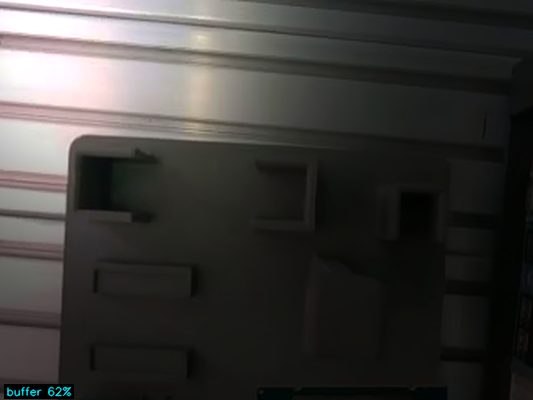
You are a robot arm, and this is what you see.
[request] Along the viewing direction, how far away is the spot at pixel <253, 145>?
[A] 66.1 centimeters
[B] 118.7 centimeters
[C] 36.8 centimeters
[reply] [C]
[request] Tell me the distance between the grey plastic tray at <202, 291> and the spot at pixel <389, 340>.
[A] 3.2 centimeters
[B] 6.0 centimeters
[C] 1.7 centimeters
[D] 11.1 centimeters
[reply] [D]
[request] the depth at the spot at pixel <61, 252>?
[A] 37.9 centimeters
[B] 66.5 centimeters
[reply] [A]
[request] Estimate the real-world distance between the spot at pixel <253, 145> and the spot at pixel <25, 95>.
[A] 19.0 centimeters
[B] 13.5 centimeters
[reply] [B]
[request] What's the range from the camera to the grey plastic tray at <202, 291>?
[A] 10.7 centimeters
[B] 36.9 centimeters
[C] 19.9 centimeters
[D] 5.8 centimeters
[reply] [B]
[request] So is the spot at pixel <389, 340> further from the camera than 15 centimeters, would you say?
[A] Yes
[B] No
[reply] [A]
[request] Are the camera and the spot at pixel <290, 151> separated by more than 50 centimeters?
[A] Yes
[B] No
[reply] [B]
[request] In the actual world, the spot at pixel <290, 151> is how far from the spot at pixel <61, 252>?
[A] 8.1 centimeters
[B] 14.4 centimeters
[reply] [B]
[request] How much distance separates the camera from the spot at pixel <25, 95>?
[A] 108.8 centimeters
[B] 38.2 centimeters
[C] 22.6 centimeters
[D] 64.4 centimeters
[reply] [B]
